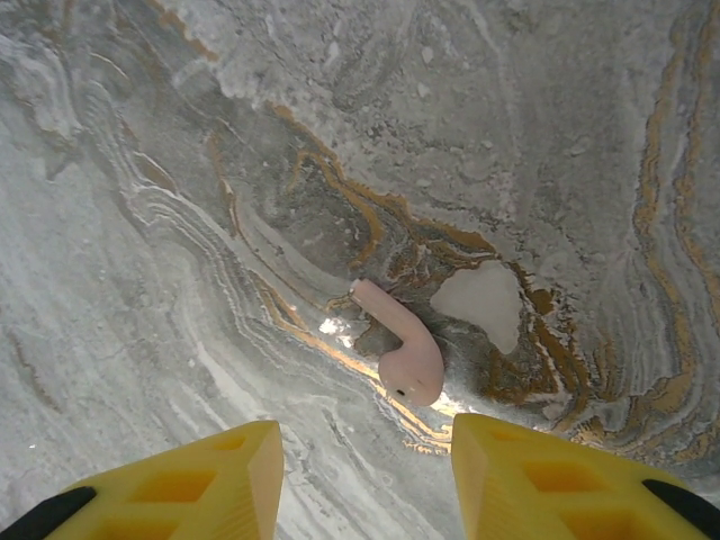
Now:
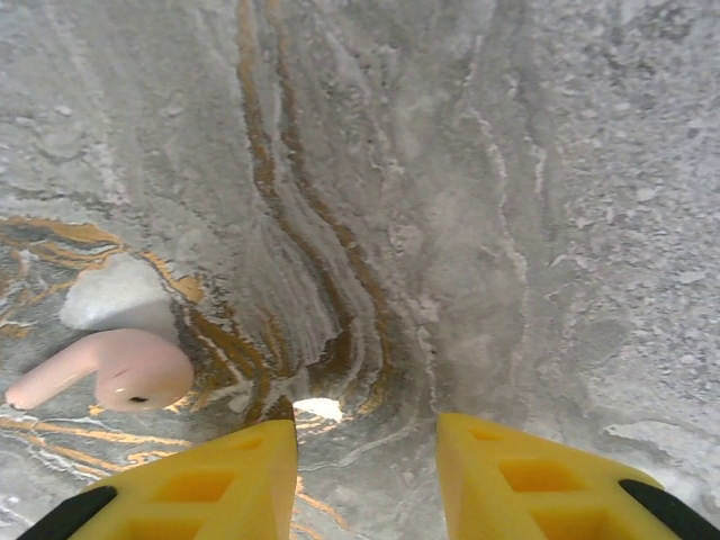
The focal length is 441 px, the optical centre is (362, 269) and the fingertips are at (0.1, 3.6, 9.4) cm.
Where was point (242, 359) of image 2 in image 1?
[568, 373]
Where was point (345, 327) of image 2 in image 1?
[685, 370]
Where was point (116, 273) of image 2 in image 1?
[484, 276]
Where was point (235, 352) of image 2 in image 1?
[564, 365]
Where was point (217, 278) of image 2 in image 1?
[570, 297]
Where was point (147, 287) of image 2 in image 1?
[506, 292]
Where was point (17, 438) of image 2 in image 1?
[368, 384]
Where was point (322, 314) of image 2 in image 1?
[663, 351]
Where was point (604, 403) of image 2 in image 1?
out of view
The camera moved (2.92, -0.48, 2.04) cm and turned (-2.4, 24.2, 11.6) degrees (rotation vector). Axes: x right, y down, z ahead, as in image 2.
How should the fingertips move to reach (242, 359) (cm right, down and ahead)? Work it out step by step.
Match in image 1: (568, 373)
Lens distortion: small
Corrected for the turn = (568, 373) rotated by (2.4, -24.2, -11.6) degrees = (382, 323)
Disparity in x = 382 − 242 = 140 px
Pixels from centre = 382 − 362 = 20 px
Depth = (focal length × move right − pixels from centre × move ahead) ÷ disparity = (441 × 2.92 − 20 × 2.04) ÷ 140 = (1287.72 − 40.8) ÷ 140 = 1246.92 ÷ 140 = 8.9 cm
Right of the camera = (x − centre x) × depth ÷ focal length = (242 − 362) × 8.9 ÷ 441 = -2.4 cm
Down from the camera = (y − centre y) × depth ÷ focal length = (359 − 269) × 8.9 ÷ 441 = 1.8 cm
From the fingertips = (right, down, depth) − fingertips = (-2.4, 1.8, 8.9) − (0.1, 3.6, 9.4) = (-2.5, -1.8, -0.5) cm
Would closing now pinch that exact spot? maybe
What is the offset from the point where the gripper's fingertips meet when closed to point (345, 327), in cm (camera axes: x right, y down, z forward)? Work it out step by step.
Match in image 1: (685, 370)
Lens distortion: small
Corrected for the turn = (685, 370) rotated by (2.4, -24.2, -11.6) degrees = (465, 297)
Disparity in x = 465 − 345 = 120 px
Pixels from centre = 465 − 362 = 103 px
Depth = (focal length × move right − pixels from centre × move ahead) ÷ disparity = (441 × 2.92 − 103 × 2.04) ÷ 120 = (1287.72 − 210.12) ÷ 120 = 1077.6 ÷ 120 = 9.0 cm
Right of the camera = (x − centre x) × depth ÷ focal length = (345 − 362) × 9.0 ÷ 441 = -0.3 cm
Down from the camera = (y − centre y) × depth ÷ focal length = (327 − 269) × 9.0 ÷ 441 = 1.2 cm
From the fingertips = (right, down, depth) − fingertips = (-0.3, 1.2, 9.0) − (0.1, 3.6, 9.4) = (-0.4, -2.4, -0.4) cm
Would closing now pinch that exact spot? no
